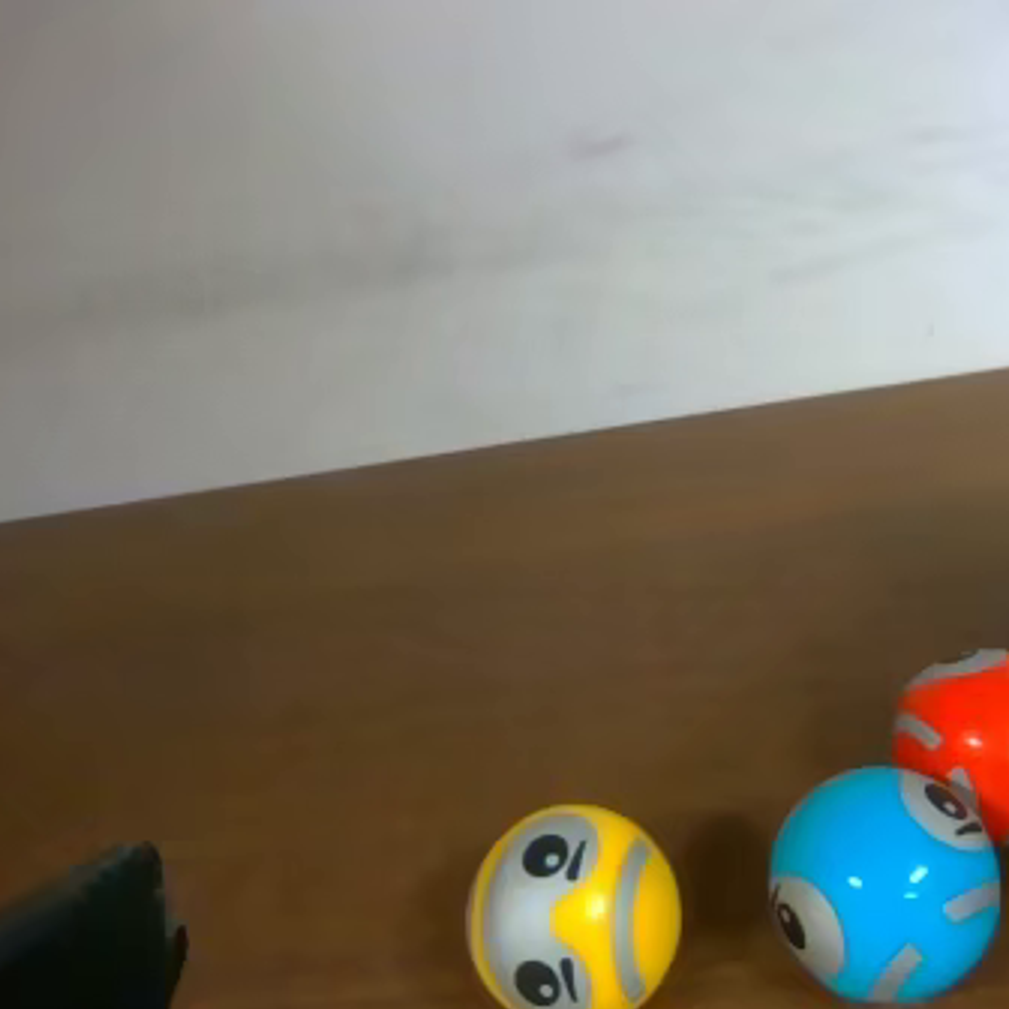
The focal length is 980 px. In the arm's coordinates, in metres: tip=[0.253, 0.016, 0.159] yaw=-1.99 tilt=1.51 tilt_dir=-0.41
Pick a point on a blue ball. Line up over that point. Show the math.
Blue ball: at (881, 887)
Spot straight below the gripper: below the image
Gap right in the image ≈ 0.037 m
Gap up in the image ≈ 0.095 m
Image right, in the arm's axes = (cos(yaw), sin(yaw)) = (cos(-1.99), sin(-1.99)) = (-0.407, -0.913)
Image up, in the arm's axes = (-sin(yaw), cos(yaw)) = (0.913, -0.407)
Move = gap right × image right + gap up × image up = 0.037 × (-0.407, -0.913) + 0.095 × (0.913, -0.407) = (0.072, -0.072) m
Goal = tip + move = (0.253, 0.016) + (0.072, -0.072) = (0.325, -0.056) m
Distance to move = √(0.072² + (-0.072)²) = 0.102 m
Already lined up (within 0.02 m)? 0.102 ≥ 0.02, so no
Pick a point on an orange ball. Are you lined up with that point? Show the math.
Orange ball: at (995, 731)
Spot straight below the gripper: below the image
Gap right in the image ≈ 0.079 m
Gap up in the image ≈ 0.145 m
Image right, in the arm's axes = (cos(yaw), sin(yaw)) = (cos(-1.99), sin(-1.99)) = (-0.407, -0.913)
Image up, in the arm's axes = (-sin(yaw), cos(yaw)) = (0.913, -0.407)
Move = gap right × image right + gap up × image up = 0.079 × (-0.407, -0.913) + 0.145 × (0.913, -0.407) = (0.100, -0.131) m
Goal = tip + move = (0.253, 0.016) + (0.100, -0.131) = (0.353, -0.115) m
Distance to move = √(0.100² + (-0.131)²) = 0.165 m
Lined up (within 0.02 m)? 0.165 ≥ 0.02, so no
